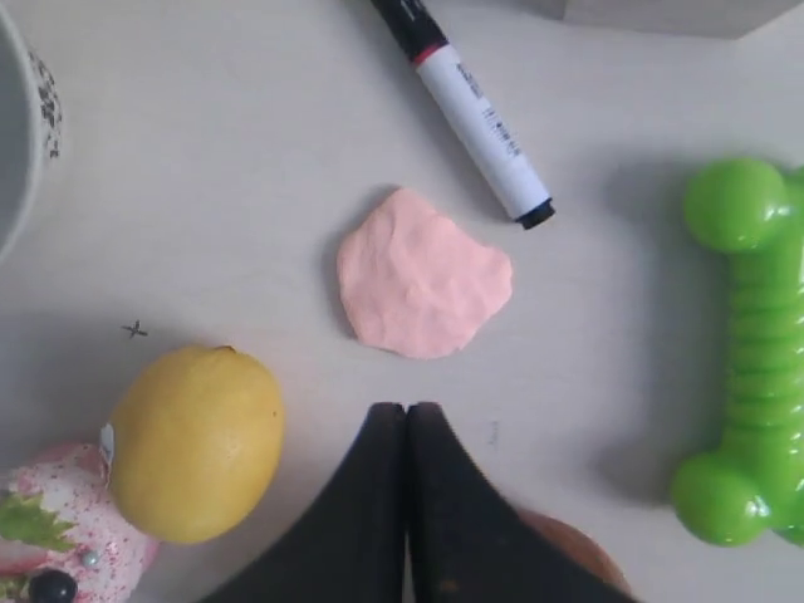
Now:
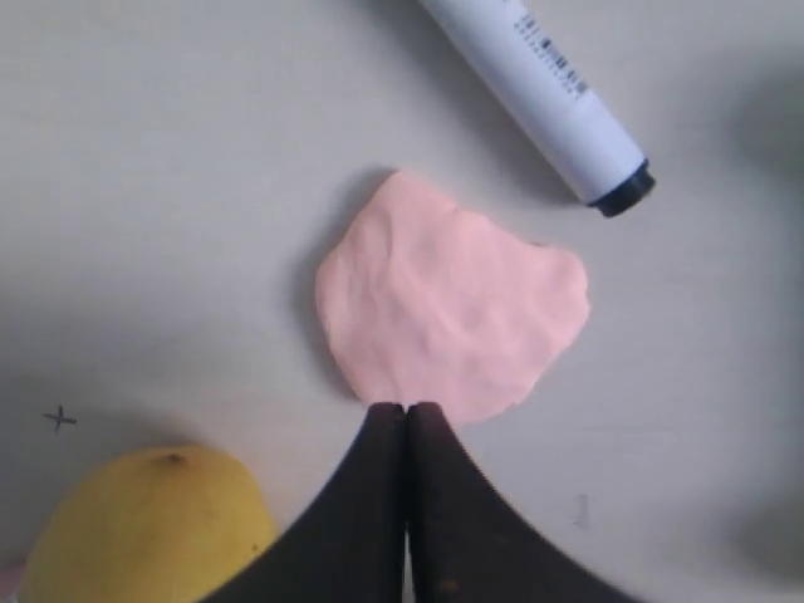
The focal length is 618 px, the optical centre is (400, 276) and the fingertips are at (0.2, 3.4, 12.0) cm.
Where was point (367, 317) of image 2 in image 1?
[370, 276]
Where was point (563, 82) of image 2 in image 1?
[506, 147]
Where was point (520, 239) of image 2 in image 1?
[473, 238]
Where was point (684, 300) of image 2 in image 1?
[570, 292]
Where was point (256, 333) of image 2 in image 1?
[291, 282]
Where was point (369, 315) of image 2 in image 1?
[372, 275]
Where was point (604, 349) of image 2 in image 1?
[519, 318]
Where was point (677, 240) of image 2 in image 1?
[568, 253]
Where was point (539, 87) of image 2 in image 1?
[492, 148]
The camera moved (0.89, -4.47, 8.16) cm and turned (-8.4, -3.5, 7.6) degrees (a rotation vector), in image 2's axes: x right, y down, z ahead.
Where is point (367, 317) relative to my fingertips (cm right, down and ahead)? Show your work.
Match in image 1: (370, 276)
Lens distortion: small
Corrected for the turn = (370, 276) rotated by (8.4, 3.5, -7.6) degrees = (402, 187)
Shift in y = 187 - 317 = -130 px
Pixels from centre = 187 - 276 = -89 px
Depth = (focal length × move down - pixels from centre × move ahead) / shift = (618 × (-4.47) - (-89) × 8.16) / (-130) = (-2762.46 - (-726.24)) / (-130) = -2036.22 / (-130) = 15.7 cm
Right of the camera = (x - centre x) × depth / focal length = (367 - 400) × 15.7 / 618 = -0.8 cm
Down from the camera = (y - centre y) × depth / focal length = (317 - 276) × 15.7 / 618 = 1.0 cm
Offset = (right, down, depth) - fingertips = (-0.8, 1.0, 15.7) - (0.2, 3.4, 12.0) = (-1.0, -2.4, 3.7) cm
Between the fingers? no
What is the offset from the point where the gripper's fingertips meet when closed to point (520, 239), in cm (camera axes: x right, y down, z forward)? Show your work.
Match in image 1: (473, 238)
Lens distortion: small
Corrected for the turn = (473, 238) rotated by (8.4, 3.5, -7.6) degrees = (502, 133)
Shift in y = 133 - 239 = -106 px
Pixels from centre = 133 - 276 = -143 px
Depth = (focal length × move down - pixels from centre × move ahead) / shift = (618 × (-4.47) - (-143) × 8.16) / (-106) = (-2762.46 - (-1166.88)) / (-106) = -1595.58 / (-106) = 15.1 cm
Right of the camera = (x - centre x) × depth / focal length = (520 - 400) × 15.1 / 618 = 2.9 cm
Down from the camera = (y - centre y) × depth / focal length = (239 - 276) × 15.1 / 618 = -0.9 cm
Offset = (right, down, depth) - fingertips = (2.9, -0.9, 15.1) - (0.2, 3.4, 12.0) = (2.7, -4.3, 3.1) cm
Between the fingers? no
